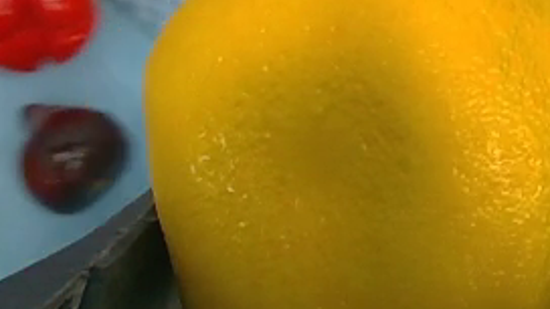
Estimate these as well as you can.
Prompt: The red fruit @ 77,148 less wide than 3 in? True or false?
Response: True.

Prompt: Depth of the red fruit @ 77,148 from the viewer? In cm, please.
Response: 34.4 cm.

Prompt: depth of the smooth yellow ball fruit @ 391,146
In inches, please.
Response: 3.7 in.

